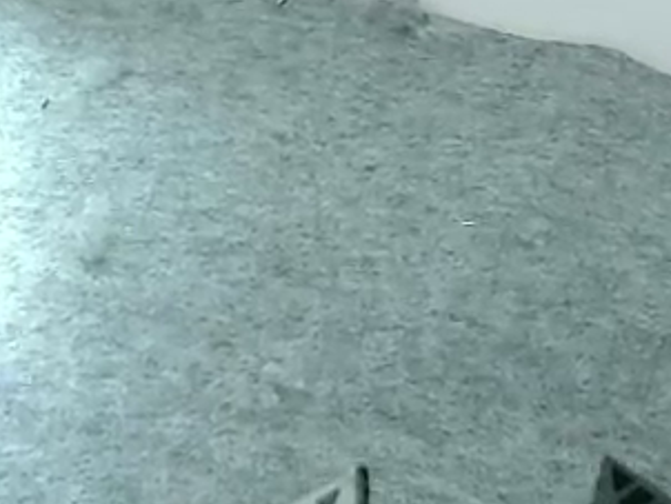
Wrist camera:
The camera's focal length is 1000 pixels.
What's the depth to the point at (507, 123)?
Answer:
475mm
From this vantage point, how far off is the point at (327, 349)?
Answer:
366mm
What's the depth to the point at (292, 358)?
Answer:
362mm
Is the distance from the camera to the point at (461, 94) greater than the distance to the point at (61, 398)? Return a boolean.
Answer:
true
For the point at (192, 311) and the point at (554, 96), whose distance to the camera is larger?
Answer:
the point at (554, 96)
